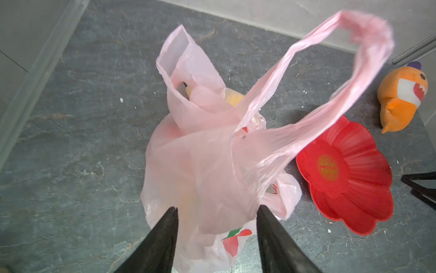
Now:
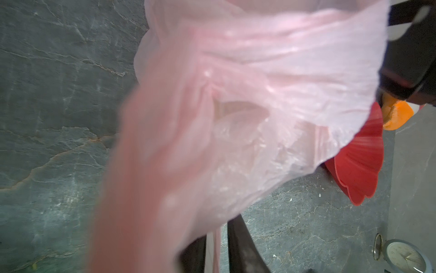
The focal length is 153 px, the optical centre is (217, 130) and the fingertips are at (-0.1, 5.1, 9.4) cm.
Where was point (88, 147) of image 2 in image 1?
[127, 252]
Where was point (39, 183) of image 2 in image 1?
out of view
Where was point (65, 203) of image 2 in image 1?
out of view
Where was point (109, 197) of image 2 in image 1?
out of view
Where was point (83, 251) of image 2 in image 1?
out of view
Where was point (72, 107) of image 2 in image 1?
[117, 231]
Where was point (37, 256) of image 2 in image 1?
out of view
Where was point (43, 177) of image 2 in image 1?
out of view
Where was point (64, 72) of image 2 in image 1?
[111, 213]
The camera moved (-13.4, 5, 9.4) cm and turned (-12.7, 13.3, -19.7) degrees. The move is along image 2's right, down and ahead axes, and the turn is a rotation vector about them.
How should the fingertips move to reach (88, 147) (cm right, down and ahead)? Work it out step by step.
Match in image 1: (127, 252)
Lens distortion: small
With the camera's turn undone = (127, 252) rotated by (12.7, -13.3, 19.7) degrees = (52, 179)
Parallax in x = 52 − 88 = -36 px
Pixels from centre = 52 − 217 = -165 px
Depth = (focal length × move right − pixels from centre × move ahead) ÷ parallax = (153 × (-13.4) − (-165) × 9.4) ÷ (-36) = (-2050.2 − (-1551)) ÷ (-36) = -499.2 ÷ (-36) = 13.9 cm
Right of the camera = (x − centre x) × depth ÷ focal length = (88 − 217) × 13.9 ÷ 153 = -11.7 cm
Down from the camera = (y − centre y) × depth ÷ focal length = (147 − 130) × 13.9 ÷ 153 = 1.5 cm
From the fingertips = (right, down, depth) − fingertips = (-11.7, 1.5, 13.9) − (-0.1, 5.1, 9.4) = (-11.6, -3.6, 4.5) cm
Between the fingers? no
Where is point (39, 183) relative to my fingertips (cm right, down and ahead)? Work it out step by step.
Match in image 1: out of view, so can't triangulate
Depth by eye ≈ 13.0 cm
Right of the camera ≈ -15.2 cm
Down from the camera ≈ 4.2 cm
From the fingertips = (right, down, depth) − fingertips = (-15.2, 4.2, 13.0) − (-0.1, 5.1, 9.4) = (-15.1, -0.9, 3.6) cm
Between the fingers? no
